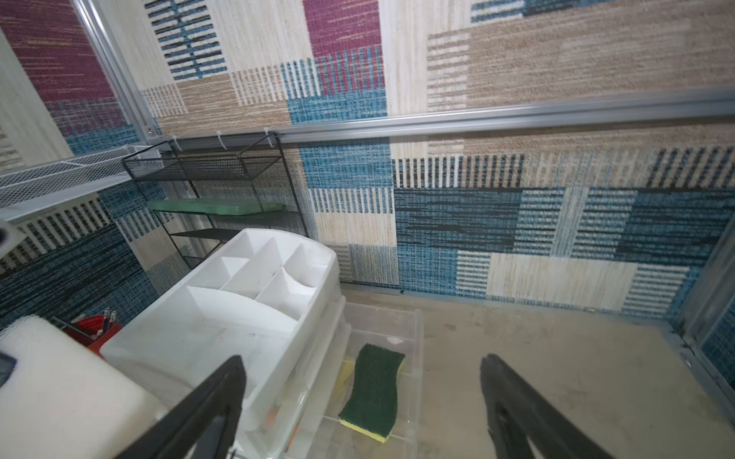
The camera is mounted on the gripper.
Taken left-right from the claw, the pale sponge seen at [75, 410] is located 0.17 m to the left.
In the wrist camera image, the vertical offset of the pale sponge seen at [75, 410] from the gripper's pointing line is 0.07 m down.
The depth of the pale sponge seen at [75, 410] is 0.15 m.
